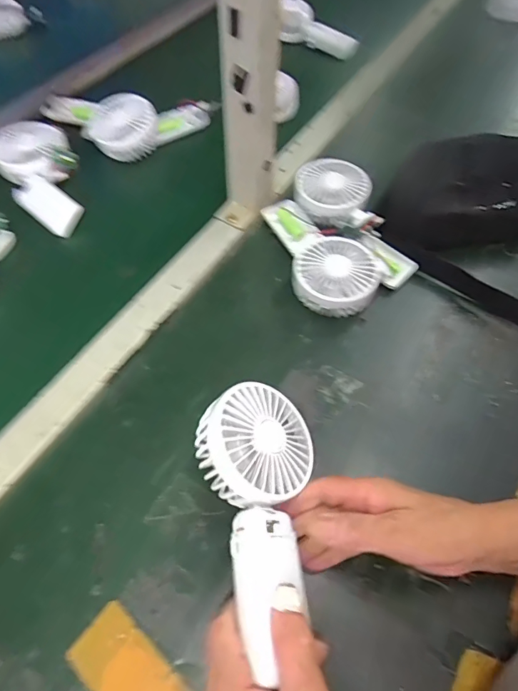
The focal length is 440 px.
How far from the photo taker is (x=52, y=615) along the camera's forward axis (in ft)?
1.13

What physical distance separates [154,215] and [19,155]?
8.24 inches

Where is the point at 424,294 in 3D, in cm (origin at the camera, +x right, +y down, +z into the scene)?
(19.0, -6.0, 50.2)

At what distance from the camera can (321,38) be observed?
0.76 meters

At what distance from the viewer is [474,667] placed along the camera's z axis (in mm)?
325

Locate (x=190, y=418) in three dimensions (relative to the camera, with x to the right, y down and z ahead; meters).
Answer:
(-0.065, 0.069, 0.423)

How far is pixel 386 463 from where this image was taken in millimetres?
410

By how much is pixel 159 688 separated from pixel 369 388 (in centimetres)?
29.2

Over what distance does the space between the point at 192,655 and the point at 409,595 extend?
169 mm

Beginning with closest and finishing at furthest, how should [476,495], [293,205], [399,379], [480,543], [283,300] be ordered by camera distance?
[480,543]
[476,495]
[399,379]
[283,300]
[293,205]

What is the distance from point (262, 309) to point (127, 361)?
152mm

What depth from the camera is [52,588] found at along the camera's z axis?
0.35 metres

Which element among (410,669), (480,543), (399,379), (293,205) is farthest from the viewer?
(293,205)

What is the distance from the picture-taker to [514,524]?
0.30 m

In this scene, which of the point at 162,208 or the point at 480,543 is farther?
the point at 162,208

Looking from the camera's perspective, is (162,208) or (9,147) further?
(162,208)

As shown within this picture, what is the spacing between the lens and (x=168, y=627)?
13.43 inches

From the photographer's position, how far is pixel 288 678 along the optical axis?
23.6 cm

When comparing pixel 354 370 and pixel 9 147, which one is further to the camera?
pixel 9 147

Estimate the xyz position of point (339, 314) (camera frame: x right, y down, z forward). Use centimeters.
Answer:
(8.7, -3.4, 47.6)

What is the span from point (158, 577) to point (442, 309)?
0.39 metres

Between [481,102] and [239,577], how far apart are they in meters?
1.22

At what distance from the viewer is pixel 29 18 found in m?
0.78
